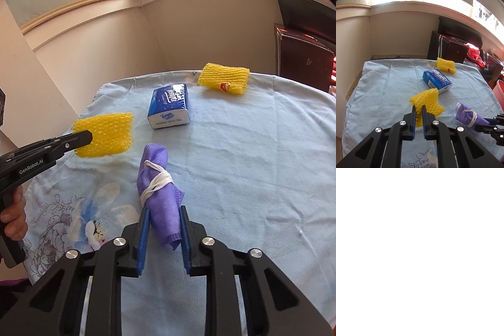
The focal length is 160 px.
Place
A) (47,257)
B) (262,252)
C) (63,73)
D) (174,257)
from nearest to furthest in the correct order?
(262,252), (174,257), (47,257), (63,73)

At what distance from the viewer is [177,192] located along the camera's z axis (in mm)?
127

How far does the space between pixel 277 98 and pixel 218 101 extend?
97 mm

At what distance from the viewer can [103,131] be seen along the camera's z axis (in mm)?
184

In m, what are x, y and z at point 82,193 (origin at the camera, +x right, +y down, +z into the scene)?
(-0.114, 0.034, 0.190)

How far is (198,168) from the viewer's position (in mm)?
163

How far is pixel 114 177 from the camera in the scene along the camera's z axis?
7.44 inches

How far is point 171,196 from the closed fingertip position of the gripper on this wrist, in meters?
0.020

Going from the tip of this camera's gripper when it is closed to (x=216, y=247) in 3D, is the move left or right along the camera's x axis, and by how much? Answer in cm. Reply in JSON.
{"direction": "right", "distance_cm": 2.8}

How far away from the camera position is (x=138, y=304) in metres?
0.097

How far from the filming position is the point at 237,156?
0.156 m

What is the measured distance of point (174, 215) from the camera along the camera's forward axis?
10.8 cm

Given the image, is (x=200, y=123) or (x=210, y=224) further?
(x=200, y=123)

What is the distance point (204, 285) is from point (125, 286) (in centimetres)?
7.0

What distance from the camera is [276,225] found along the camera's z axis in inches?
4.16

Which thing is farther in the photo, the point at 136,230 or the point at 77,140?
the point at 77,140

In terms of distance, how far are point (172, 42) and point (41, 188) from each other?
1.363 meters

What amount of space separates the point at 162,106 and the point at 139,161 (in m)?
0.078

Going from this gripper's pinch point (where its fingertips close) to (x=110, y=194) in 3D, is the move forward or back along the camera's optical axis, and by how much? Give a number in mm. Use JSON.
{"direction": "forward", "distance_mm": 47}

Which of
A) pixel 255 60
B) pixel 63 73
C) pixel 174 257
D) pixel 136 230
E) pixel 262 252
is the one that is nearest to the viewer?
pixel 262 252

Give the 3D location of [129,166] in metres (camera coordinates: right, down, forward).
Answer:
(-0.047, -0.002, 0.193)

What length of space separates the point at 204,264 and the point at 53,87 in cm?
69.2

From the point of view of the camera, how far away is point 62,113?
0.514m

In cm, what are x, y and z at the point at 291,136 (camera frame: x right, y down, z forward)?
(14.9, -3.8, 14.6)

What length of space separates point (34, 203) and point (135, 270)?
0.271 m

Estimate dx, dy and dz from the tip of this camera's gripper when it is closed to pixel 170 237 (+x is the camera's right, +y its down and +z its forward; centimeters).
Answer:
(0.5, 0.6, -3.3)

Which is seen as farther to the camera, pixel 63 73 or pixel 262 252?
pixel 63 73
